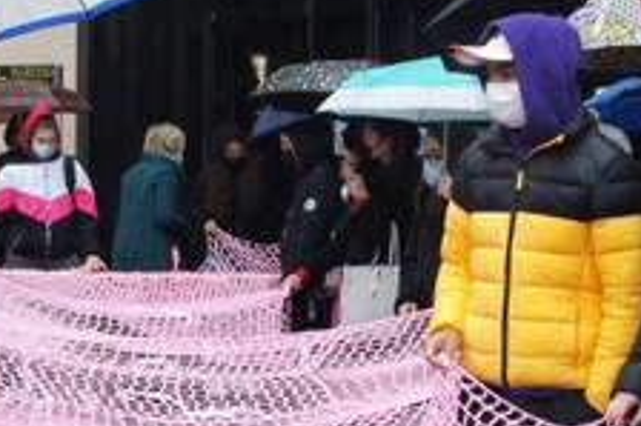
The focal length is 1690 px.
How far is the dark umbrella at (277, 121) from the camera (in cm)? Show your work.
Edge pixels: (251, 129), (313, 113)
Real size ≈ 35.8 cm
Apparent size = √((313 − 251)² + (129 − 113)²) = 64 px
Distance = focal length × real size ÷ apparent size = 1690 × 35.8 ÷ 64 = 945.3 cm
